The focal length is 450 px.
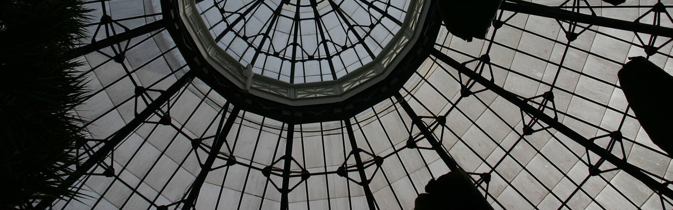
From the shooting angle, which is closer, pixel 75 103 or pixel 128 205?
pixel 75 103

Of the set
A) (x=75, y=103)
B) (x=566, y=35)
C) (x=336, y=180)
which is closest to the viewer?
(x=75, y=103)

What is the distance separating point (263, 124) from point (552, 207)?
13.3m

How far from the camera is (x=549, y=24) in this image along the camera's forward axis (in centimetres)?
1812

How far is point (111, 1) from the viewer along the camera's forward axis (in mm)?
16547

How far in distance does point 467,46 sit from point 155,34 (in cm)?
1274

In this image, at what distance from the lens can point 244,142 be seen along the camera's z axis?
67.1 ft

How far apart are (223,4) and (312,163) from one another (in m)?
8.14

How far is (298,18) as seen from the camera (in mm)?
20594

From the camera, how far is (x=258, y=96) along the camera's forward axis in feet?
64.5

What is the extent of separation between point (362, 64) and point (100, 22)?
10.8 metres

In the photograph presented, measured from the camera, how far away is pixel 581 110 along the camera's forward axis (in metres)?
18.7

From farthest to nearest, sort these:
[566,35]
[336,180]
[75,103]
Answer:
[336,180], [566,35], [75,103]

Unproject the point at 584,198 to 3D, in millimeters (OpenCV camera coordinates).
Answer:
(10671, 4003, 19484)

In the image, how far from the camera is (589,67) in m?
18.1

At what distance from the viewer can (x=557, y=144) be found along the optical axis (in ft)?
63.5

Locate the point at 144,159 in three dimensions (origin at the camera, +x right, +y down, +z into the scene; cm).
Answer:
(-796, 226, 1884)

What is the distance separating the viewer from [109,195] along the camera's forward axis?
18.8m

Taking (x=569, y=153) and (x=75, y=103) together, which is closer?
(x=75, y=103)

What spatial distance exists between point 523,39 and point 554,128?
386 centimetres

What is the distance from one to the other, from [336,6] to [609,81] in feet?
38.0

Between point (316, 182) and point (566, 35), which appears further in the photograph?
point (316, 182)

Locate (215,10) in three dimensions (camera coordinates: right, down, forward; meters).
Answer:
(-5.20, -4.09, 19.56)
